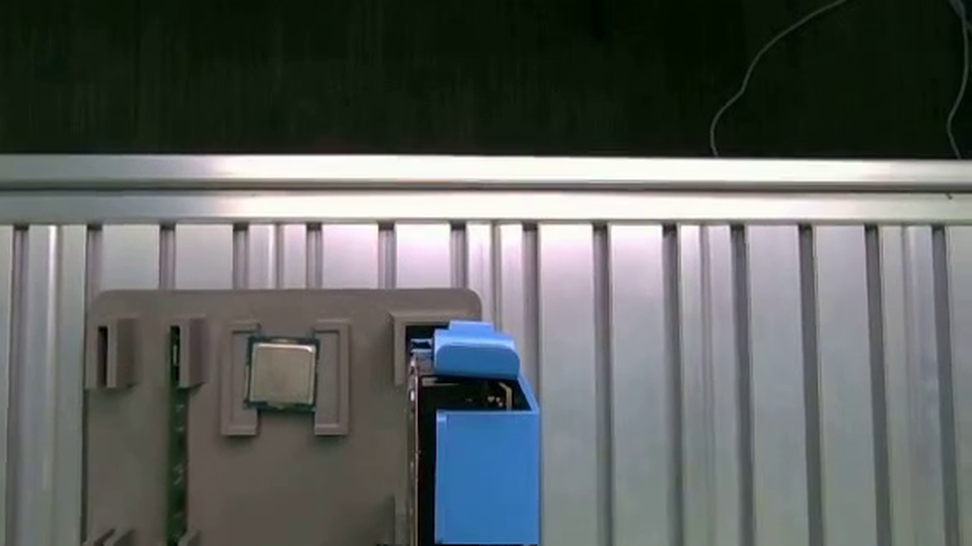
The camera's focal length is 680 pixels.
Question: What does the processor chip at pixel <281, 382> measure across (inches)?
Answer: Approx. 1.3 in

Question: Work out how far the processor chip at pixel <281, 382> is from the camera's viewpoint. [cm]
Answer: Approx. 34.3 cm

